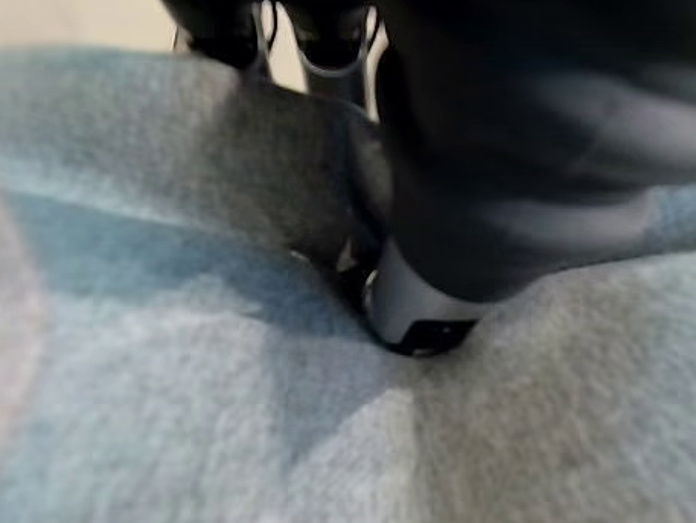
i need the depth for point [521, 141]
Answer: 2.1 in
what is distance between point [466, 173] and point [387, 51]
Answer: 0.8 in
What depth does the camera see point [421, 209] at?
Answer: 2.9 in
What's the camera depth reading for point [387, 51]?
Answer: 2.7 in
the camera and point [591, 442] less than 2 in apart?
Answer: No
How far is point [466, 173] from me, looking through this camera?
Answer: 2.5 in
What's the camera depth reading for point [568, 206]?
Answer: 2.4 in
